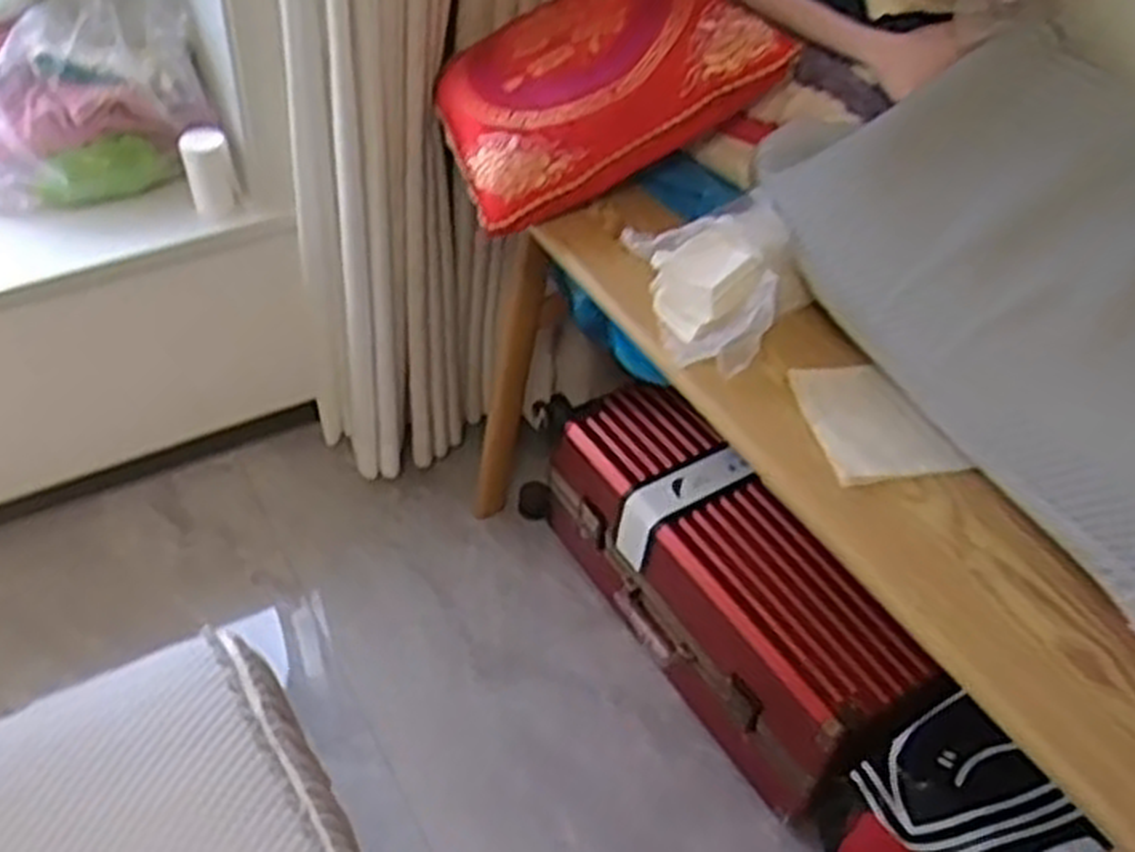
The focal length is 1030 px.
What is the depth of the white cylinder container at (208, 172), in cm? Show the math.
Edges: (198, 127), (222, 216)
True span ≈ 14.1 cm
Span in pixels = √((222 − 198)² + (216 − 127)²) = 92 px
Distance = focal length × true span ÷ span in pixels = 1030 × 14.1 ÷ 92 = 157.9 cm
